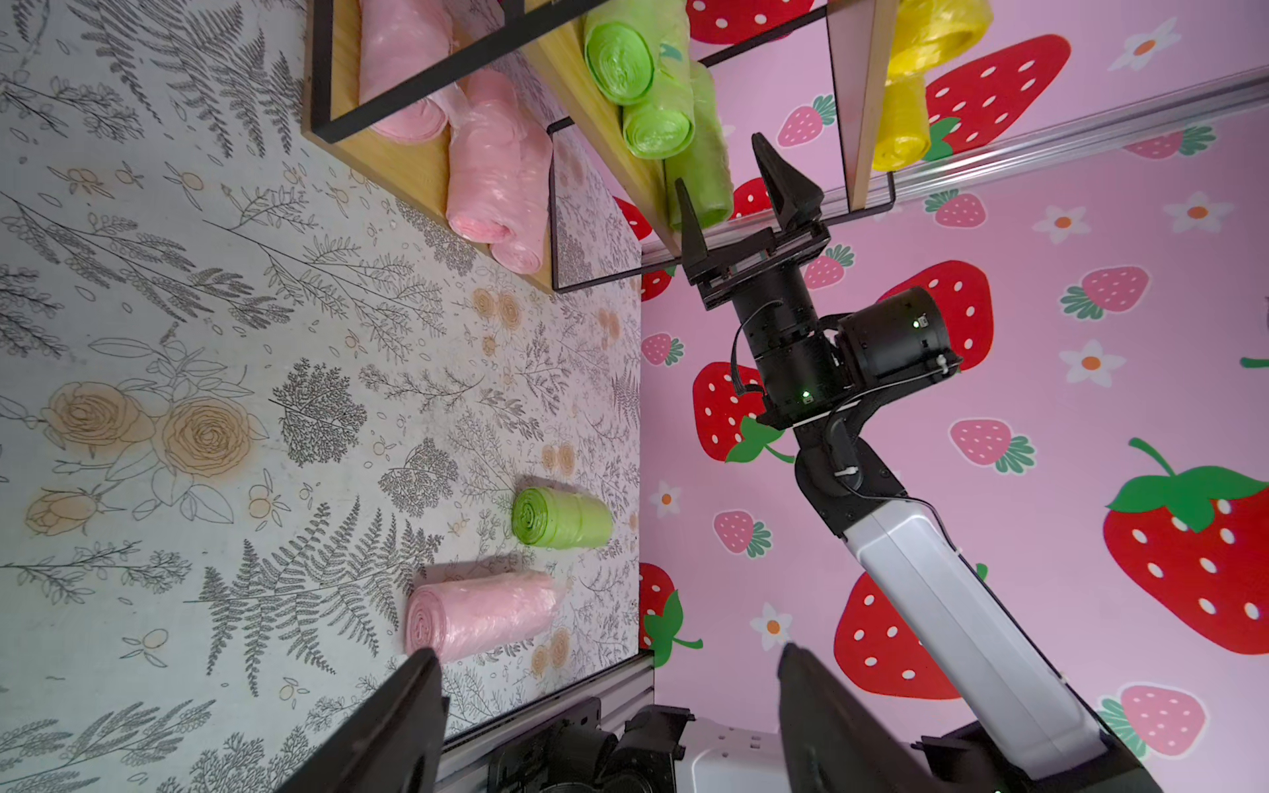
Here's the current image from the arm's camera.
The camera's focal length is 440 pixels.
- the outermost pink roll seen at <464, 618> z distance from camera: 318 mm.
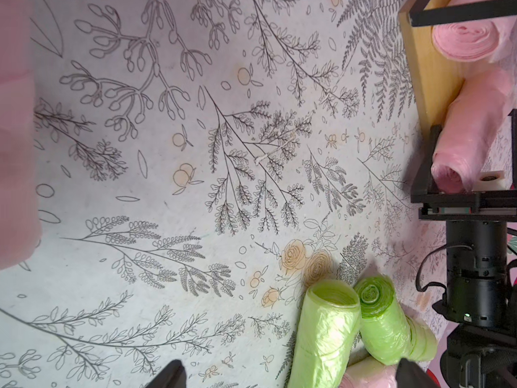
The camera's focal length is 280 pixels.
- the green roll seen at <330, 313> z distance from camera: 241 mm.
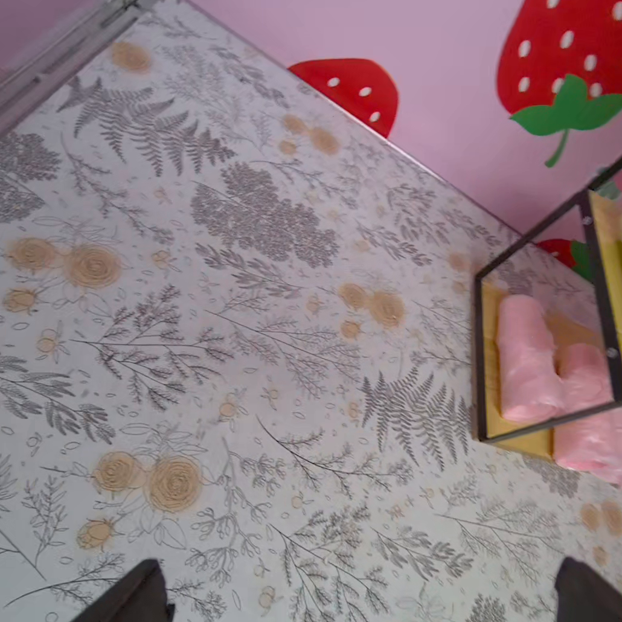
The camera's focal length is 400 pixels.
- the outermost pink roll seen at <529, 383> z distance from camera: 426 mm.
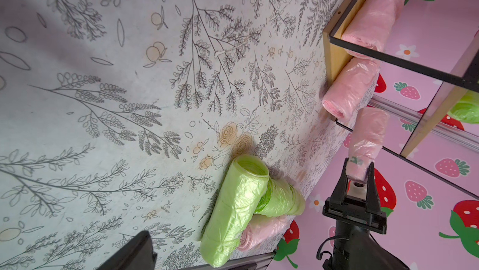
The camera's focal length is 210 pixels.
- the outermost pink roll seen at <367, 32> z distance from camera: 301 mm.
